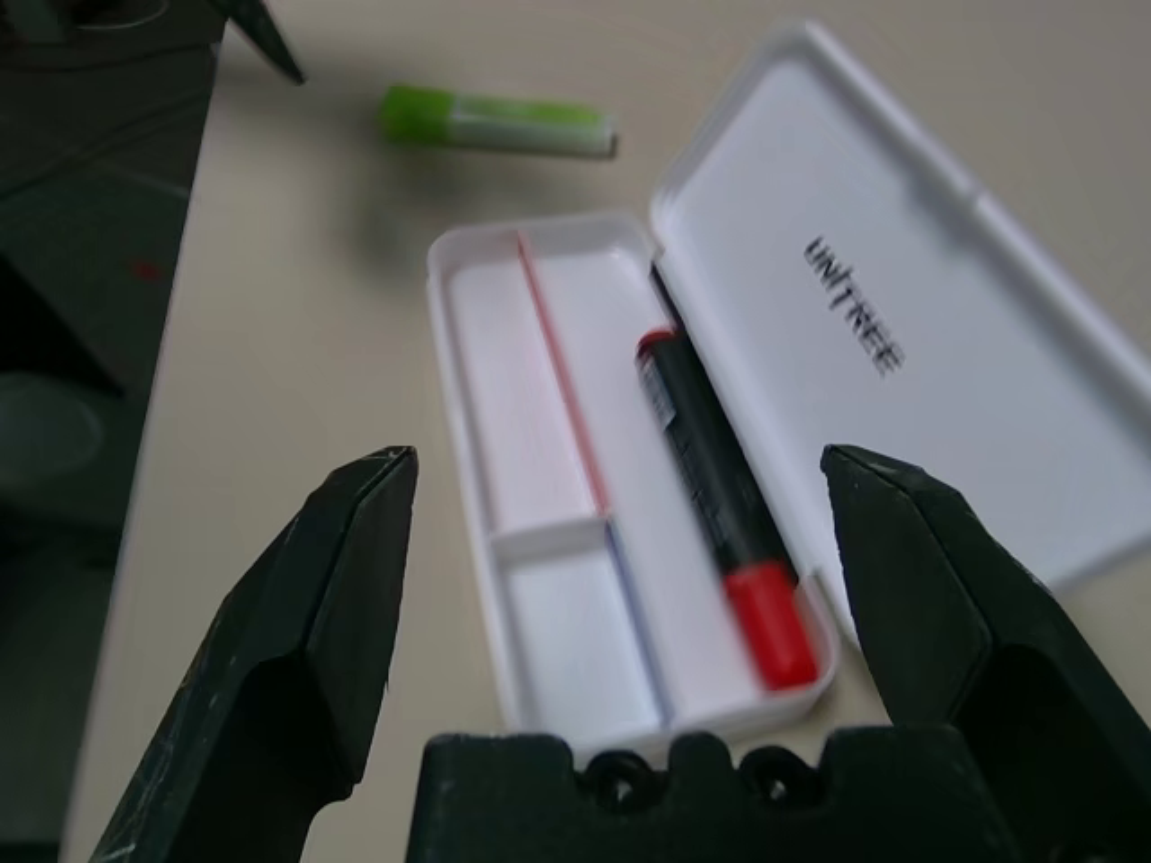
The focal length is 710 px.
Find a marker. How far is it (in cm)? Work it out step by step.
Pixel: (732, 513)
Edges: (660, 331), (800, 685)
Apparent size = √((800 − 660)² + (685 − 331)²) = 381 px
Physical size ≈ 11.6 cm
Distance from the camera = focal length × physical size / apparent size = 710 × 11.6 / 381 = 21.6 cm
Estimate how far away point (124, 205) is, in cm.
130.4
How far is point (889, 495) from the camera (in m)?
0.100
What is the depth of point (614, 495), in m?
0.216
